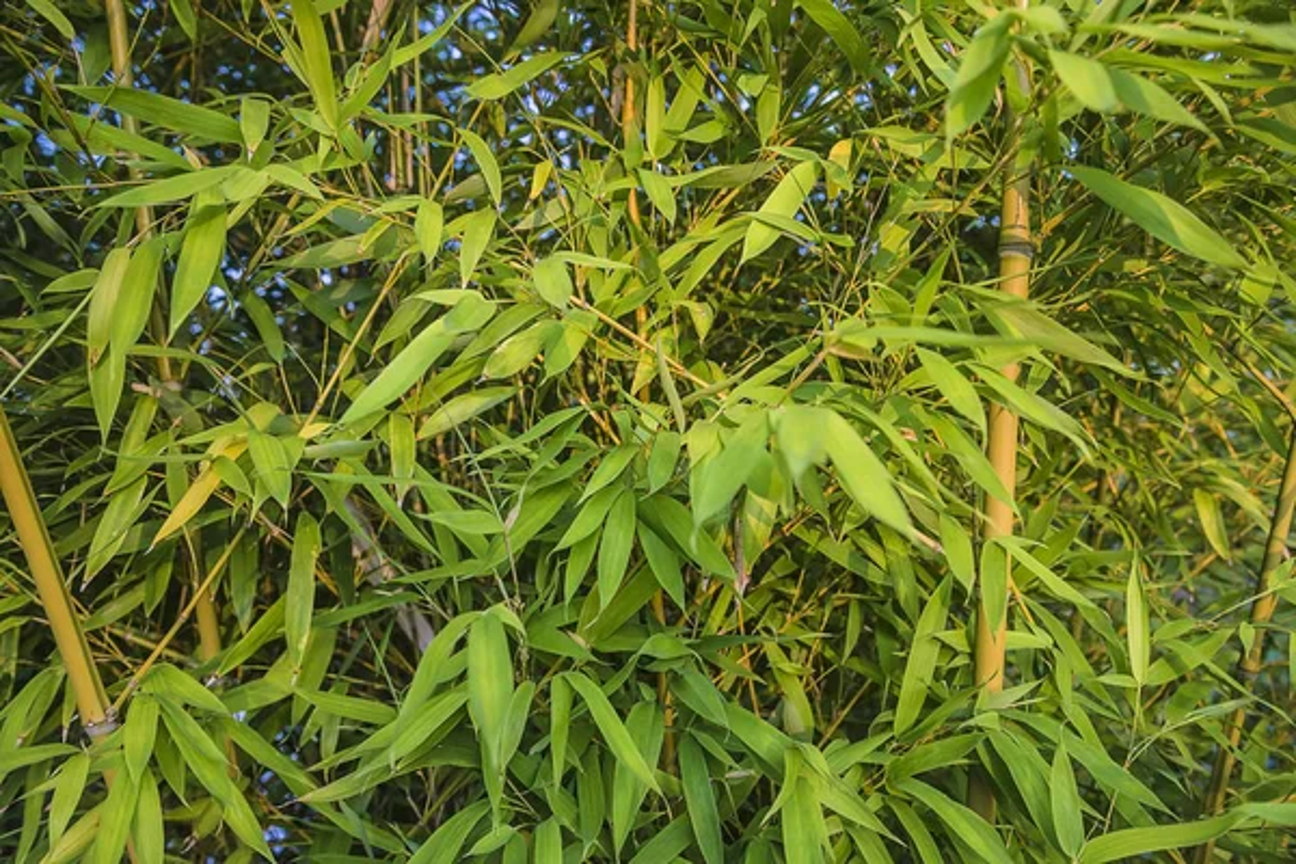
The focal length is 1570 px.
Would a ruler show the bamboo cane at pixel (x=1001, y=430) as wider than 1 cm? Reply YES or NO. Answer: YES
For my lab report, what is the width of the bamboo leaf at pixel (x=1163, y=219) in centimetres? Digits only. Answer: 2.4
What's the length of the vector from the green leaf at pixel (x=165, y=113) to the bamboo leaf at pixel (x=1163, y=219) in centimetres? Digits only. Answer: 68.5
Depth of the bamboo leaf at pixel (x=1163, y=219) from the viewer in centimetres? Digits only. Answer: 98.9
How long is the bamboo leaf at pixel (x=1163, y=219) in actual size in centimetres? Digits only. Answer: 12.7
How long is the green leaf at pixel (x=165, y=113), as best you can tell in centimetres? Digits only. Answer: 12.9
